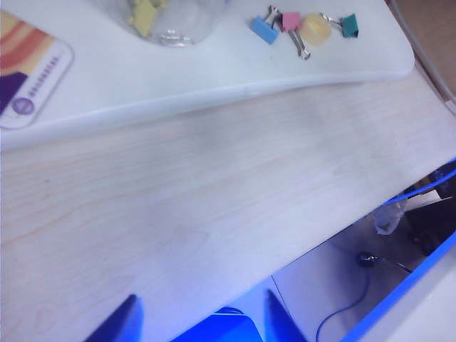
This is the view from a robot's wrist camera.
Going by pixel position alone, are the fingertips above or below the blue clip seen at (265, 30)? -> below
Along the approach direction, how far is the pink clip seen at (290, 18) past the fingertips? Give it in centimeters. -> 28.9 cm
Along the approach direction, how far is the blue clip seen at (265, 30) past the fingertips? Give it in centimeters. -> 26.0 cm
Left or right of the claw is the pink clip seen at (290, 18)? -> right
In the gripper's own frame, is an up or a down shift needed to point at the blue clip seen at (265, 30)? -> up
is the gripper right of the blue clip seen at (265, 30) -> nope
